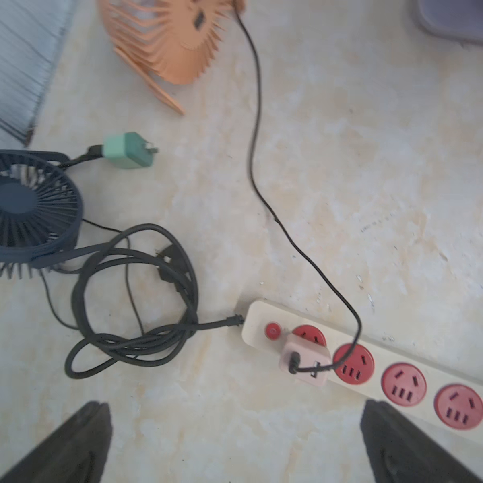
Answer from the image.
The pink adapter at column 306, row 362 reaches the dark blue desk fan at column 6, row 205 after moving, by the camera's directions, 29.6 cm left, 13.2 cm up and 5.5 cm forward.
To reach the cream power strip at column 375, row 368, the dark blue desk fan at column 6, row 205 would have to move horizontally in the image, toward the right.
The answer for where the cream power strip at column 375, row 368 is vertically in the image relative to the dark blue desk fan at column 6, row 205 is down.
